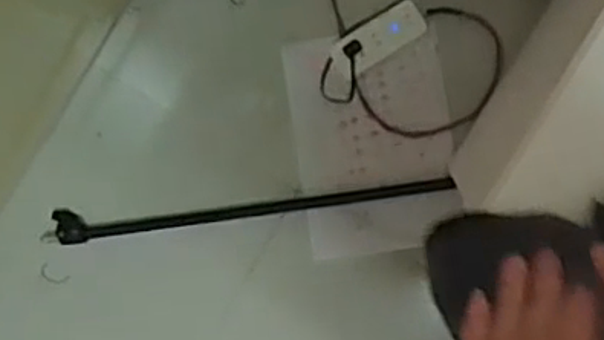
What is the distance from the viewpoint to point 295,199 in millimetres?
1201

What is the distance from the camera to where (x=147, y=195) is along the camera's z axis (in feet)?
4.068

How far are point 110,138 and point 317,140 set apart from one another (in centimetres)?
28.8

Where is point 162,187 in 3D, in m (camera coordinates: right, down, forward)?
(-0.195, 0.024, 1.236)

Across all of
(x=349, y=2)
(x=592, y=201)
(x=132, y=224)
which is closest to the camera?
(x=592, y=201)

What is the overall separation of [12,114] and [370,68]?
0.461 metres

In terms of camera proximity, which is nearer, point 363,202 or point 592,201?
point 592,201

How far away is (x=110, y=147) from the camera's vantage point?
48.16 inches

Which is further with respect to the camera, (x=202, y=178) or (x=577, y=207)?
(x=202, y=178)

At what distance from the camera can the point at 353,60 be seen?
1.129 meters

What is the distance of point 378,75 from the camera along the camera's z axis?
114.8cm

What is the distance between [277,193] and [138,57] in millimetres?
266

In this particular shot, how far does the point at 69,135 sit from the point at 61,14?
0.190 m

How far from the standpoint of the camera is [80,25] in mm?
1139

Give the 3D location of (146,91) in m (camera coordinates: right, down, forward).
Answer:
(-0.214, -0.109, 1.208)

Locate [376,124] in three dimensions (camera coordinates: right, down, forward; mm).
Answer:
(101, -61, 1168)

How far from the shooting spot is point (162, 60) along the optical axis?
1.198 meters

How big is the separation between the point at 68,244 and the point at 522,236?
0.959 m

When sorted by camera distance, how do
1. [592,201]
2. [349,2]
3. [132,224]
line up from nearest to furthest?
[592,201]
[349,2]
[132,224]

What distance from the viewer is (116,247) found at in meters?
1.292

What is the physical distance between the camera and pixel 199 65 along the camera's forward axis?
3.922ft

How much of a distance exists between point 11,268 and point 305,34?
537 millimetres
